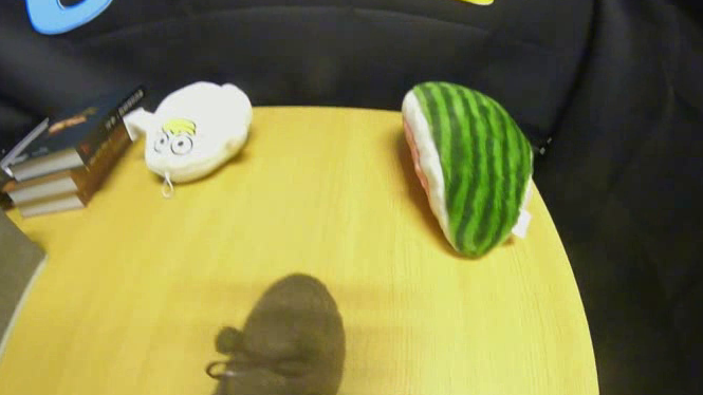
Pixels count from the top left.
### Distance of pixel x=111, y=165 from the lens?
Approx. 528 millimeters.

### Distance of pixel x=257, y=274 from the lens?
Approx. 344 millimeters.

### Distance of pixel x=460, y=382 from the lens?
Approx. 249 millimeters.

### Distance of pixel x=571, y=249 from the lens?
Approx. 750 millimeters.

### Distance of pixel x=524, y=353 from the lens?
Approx. 273 millimeters.

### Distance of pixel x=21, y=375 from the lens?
Approx. 204 millimeters.

